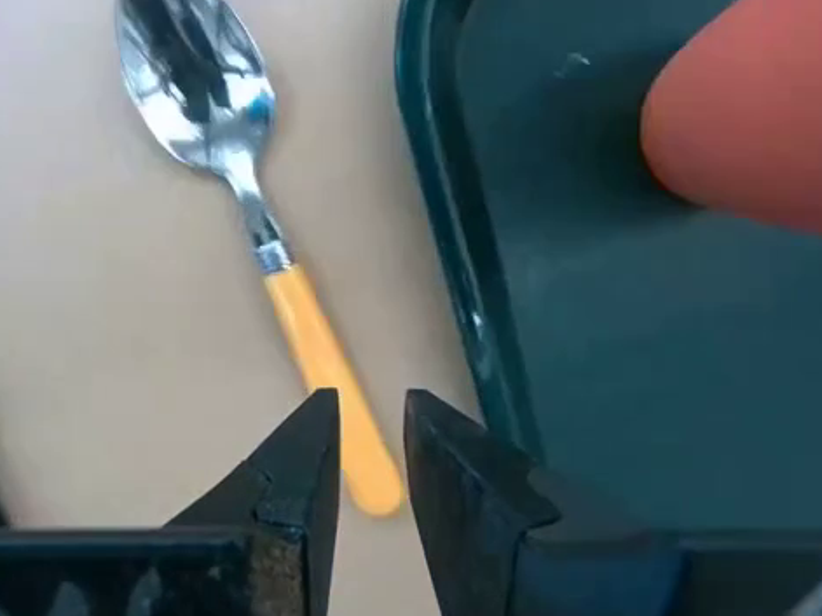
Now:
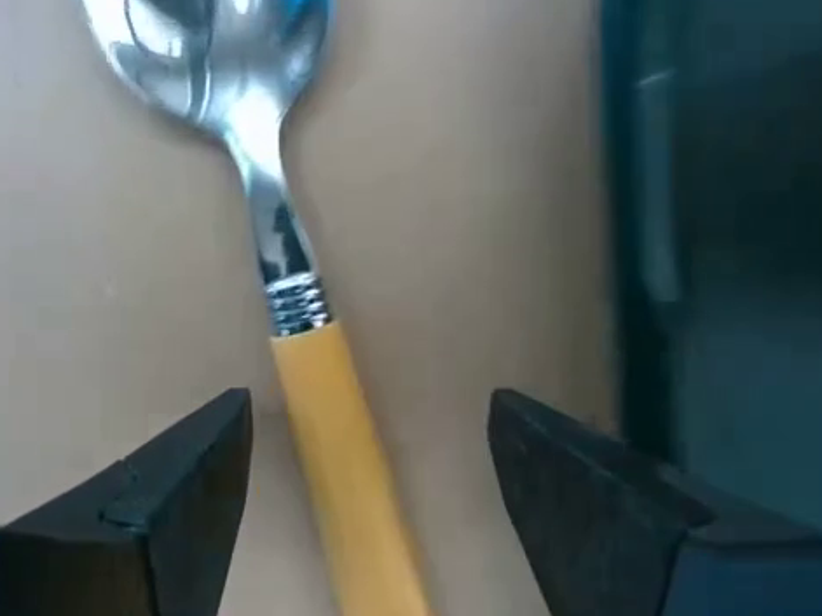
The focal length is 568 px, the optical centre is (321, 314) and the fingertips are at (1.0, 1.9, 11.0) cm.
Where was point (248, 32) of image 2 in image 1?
[231, 120]
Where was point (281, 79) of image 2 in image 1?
[256, 145]
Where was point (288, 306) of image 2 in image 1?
[270, 258]
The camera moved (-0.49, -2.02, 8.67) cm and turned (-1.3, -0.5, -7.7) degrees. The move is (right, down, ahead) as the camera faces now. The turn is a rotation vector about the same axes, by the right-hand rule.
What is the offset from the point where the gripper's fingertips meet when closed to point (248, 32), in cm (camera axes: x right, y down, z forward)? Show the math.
Same point in image 1: (231, 120)
Lens distortion: small
Corrected for the turn = (231, 120) rotated by (1.3, 0.5, 7.7) degrees = (263, 96)
Shift in y = 96 − 32 = 64 px
Pixels from centre = 96 − 314 = -218 px
Depth = (focal length × move down − pixels from centre × move ahead) ÷ shift = (568 × (-2.02) − (-218) × 8.67) ÷ 64 = (-1147.36 − (-1890.06)) ÷ 64 = 742.7 ÷ 64 = 11.6 cm
Right of the camera = (x − centre x) × depth ÷ focal length = (248 − 321) × 11.6 ÷ 568 = -1.5 cm
Down from the camera = (y − centre y) × depth ÷ focal length = (32 − 314) × 11.6 ÷ 568 = -5.8 cm
Offset = (right, down, depth) − fingertips = (-1.5, -5.8, 11.6) − (1.0, 1.9, 11.0) = (-2.5, -7.7, 0.6) cm
Between the fingers? no
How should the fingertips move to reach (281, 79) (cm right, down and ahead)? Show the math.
Same point in image 1: (256, 145)
Lens distortion: small
Corrected for the turn = (256, 145) rotated by (1.3, 0.5, 7.7) degrees = (285, 124)
Shift in y = 124 − 79 = 45 px
Pixels from centre = 124 − 314 = -190 px
Depth = (focal length × move down − pixels from centre × move ahead) ÷ shift = (568 × (-2.02) − (-190) × 8.67) ÷ 45 = (-1147.36 − (-1647.3)) ÷ 45 = 499.94 ÷ 45 = 11.1 cm
Right of the camera = (x − centre x) × depth ÷ focal length = (281 − 321) × 11.1 ÷ 568 = -0.8 cm
Down from the camera = (y − centre y) × depth ÷ focal length = (79 − 314) × 11.1 ÷ 568 = -4.6 cm
Offset = (right, down, depth) − fingertips = (-0.8, -4.6, 11.1) − (1.0, 1.9, 11.0) = (-1.8, -6.5, 0.1) cm
Between the fingers? no
